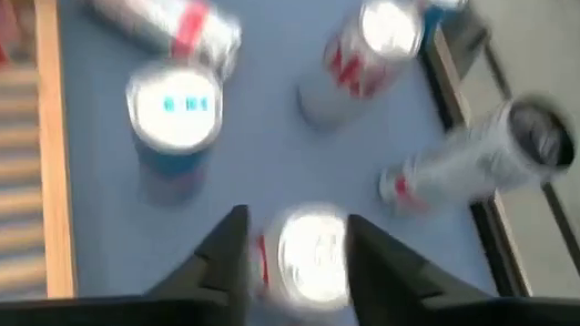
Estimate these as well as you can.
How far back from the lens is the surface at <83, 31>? Around 319 mm.
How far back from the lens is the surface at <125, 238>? Around 263 mm.
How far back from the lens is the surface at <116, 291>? Around 251 mm.
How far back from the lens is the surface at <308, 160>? Around 344 mm.
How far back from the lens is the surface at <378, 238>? Around 87 mm.
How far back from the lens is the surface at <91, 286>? Around 247 mm.
